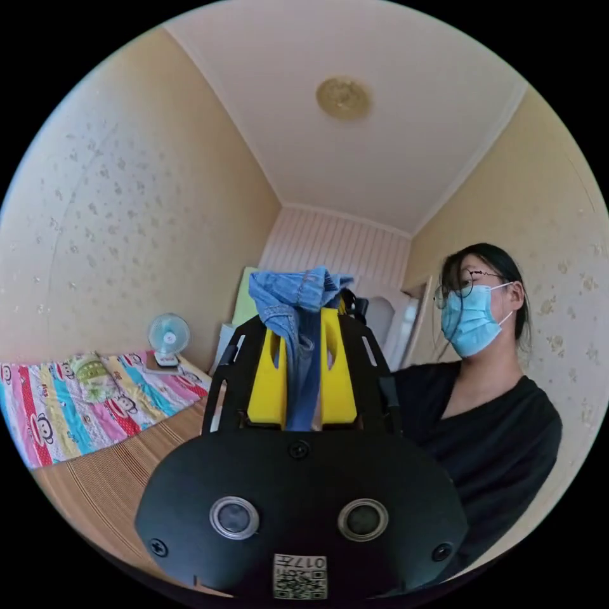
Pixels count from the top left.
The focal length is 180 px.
### Say the depth of the spot at 156,358. Use cm.
116 centimeters.

### The spot at 227,325 to the spot at 156,358, how far? Use cm.
110 centimeters.

### Tell which is farther away: the spot at 412,307 or the spot at 167,250.
The spot at 412,307.

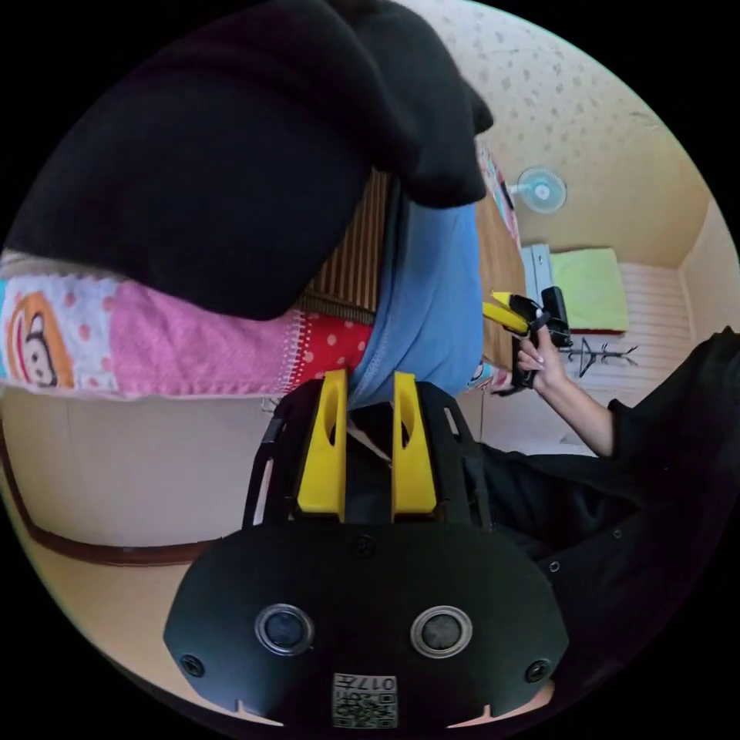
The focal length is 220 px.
### Say the depth of the spot at 342,260. Use cm.
19 centimeters.

### The spot at 250,442 to the spot at 253,410, how far? Use cm.
15 centimeters.

### Tell which is farther away: the spot at 345,360 or the spot at 250,442.
The spot at 250,442.

